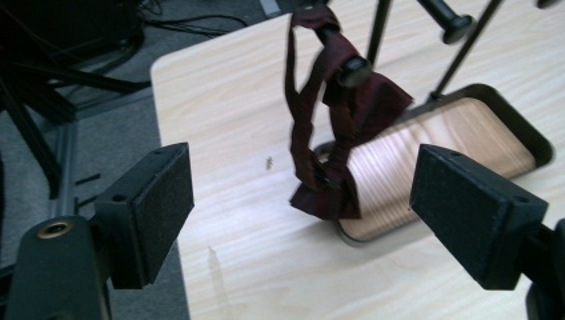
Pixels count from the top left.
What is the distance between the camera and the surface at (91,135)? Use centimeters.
The depth of the surface at (91,135) is 116.3 cm.

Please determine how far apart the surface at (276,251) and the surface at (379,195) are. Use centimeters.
In the real scene, the surface at (276,251) and the surface at (379,195) are separated by 10.9 cm, point to point.

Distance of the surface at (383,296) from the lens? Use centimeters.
The distance from the camera to the surface at (383,296) is 24.1 cm.

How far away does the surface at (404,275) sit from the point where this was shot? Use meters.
The estimated depth of the surface at (404,275) from the camera is 0.247 m.

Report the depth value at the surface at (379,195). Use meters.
The estimated depth of the surface at (379,195) from the camera is 0.270 m.

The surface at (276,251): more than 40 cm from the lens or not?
No.

